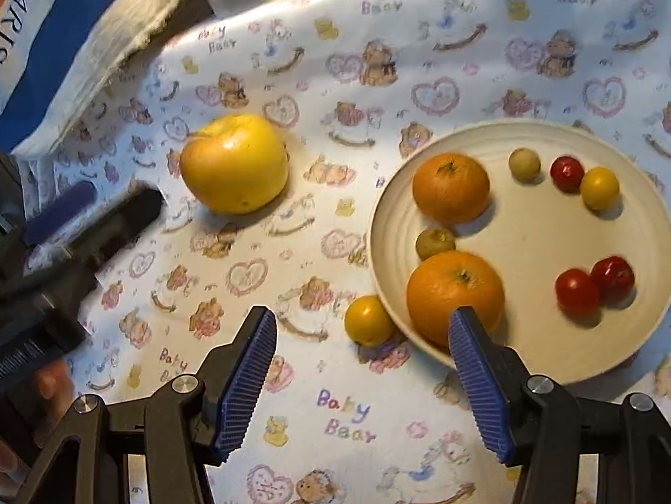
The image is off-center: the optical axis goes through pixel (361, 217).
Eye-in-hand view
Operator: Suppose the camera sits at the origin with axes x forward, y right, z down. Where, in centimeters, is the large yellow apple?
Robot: (25.7, -9.6, -4.2)
